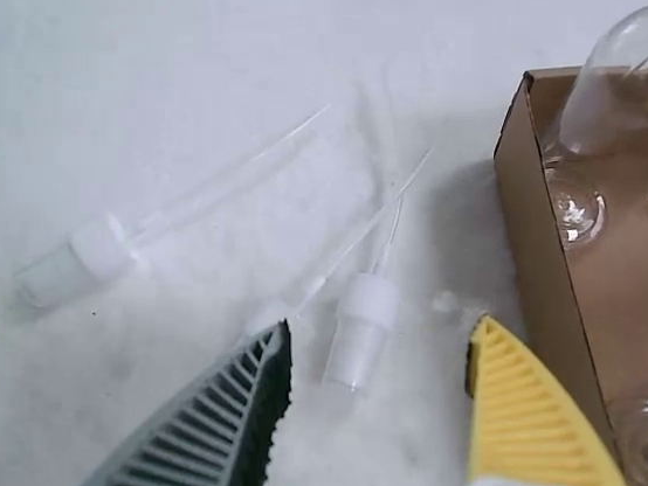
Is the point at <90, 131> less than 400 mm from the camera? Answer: yes
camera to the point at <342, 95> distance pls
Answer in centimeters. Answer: 24.8 cm
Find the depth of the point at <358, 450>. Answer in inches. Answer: 7.1 in
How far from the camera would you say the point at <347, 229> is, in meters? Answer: 0.217 m
